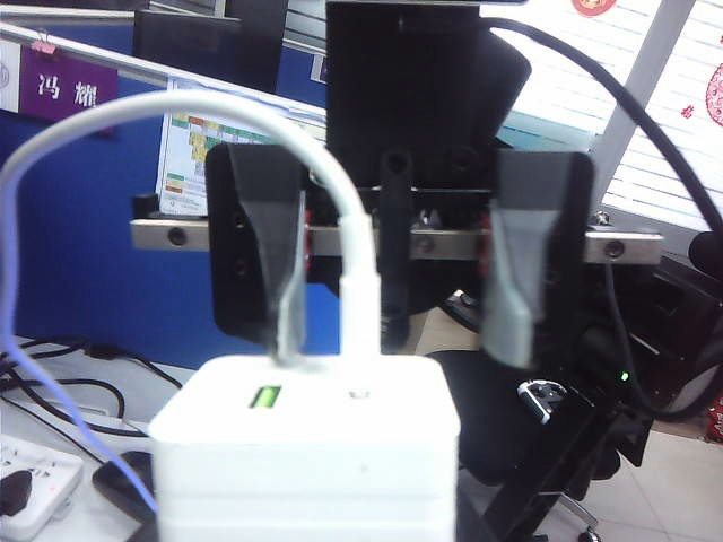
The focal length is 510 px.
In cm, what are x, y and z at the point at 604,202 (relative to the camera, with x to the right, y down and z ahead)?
(78.6, -23.5, 173.3)

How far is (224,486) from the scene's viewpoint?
2.95 inches

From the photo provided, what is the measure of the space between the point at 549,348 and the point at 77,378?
781 millimetres

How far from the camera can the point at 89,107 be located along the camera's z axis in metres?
0.659

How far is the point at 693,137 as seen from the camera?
161.3 centimetres

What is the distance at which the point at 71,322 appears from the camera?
0.802 metres

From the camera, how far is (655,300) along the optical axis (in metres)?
0.371

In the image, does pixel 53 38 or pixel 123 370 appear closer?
pixel 53 38

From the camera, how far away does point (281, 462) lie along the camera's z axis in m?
0.075

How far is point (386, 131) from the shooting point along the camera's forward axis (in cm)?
18.2

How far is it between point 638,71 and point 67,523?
68.40 inches

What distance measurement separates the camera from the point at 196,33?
101.4cm

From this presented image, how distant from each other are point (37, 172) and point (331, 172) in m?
0.757

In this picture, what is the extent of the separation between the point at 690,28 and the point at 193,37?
1.378 m

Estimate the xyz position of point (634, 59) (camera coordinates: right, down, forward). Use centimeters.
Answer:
(78.1, -63.3, 153.0)

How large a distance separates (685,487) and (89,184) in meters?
2.135

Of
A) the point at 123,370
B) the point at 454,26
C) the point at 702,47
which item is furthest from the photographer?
the point at 702,47

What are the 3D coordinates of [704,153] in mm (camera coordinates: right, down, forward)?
(1053, -378, 1629)

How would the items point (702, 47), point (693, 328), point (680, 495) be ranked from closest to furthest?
1. point (693, 328)
2. point (702, 47)
3. point (680, 495)

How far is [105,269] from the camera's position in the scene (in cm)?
76.3

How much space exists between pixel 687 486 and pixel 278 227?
2266mm

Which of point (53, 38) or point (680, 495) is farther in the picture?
point (680, 495)
